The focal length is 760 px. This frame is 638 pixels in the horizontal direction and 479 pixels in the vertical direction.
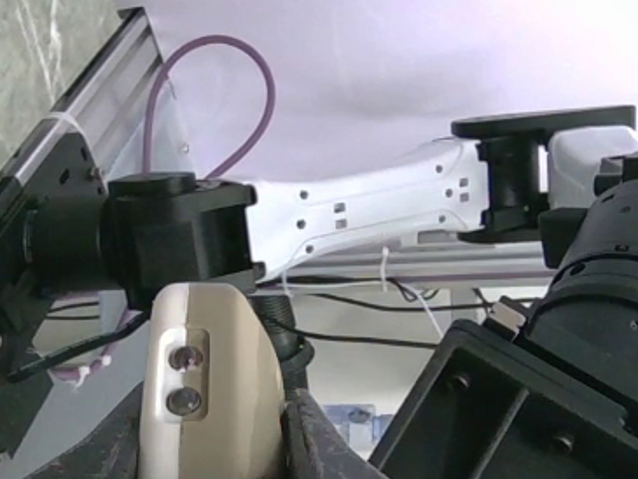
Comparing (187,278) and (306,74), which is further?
(306,74)

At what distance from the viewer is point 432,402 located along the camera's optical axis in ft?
0.648

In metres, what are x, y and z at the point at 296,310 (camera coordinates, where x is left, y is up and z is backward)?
(0.028, -0.083, -0.871)

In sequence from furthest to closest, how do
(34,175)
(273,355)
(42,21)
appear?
(42,21), (34,175), (273,355)

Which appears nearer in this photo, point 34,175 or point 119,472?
point 119,472

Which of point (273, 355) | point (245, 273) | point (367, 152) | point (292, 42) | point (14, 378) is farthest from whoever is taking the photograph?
point (367, 152)

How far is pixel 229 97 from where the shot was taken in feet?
2.438

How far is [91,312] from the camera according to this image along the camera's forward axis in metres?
0.522

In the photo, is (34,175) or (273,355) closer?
(273,355)

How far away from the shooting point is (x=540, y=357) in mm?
205

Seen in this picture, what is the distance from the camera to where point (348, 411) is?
36.01 inches

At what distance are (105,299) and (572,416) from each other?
0.403 metres

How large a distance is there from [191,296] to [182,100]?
65.6 cm

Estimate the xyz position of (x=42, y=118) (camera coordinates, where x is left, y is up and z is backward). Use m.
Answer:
(0.195, 0.085, -0.526)

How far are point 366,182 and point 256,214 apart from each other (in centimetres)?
8.5

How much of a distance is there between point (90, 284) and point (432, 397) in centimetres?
32.8

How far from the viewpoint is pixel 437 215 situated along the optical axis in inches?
20.73

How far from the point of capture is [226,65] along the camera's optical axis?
28.43 inches

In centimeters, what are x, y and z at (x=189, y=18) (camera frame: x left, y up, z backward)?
(11.8, 19.8, -69.2)

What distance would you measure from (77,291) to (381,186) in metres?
0.211

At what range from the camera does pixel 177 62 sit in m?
0.721

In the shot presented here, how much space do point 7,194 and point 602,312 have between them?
0.370 meters

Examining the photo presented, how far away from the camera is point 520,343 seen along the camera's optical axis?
20.7 centimetres
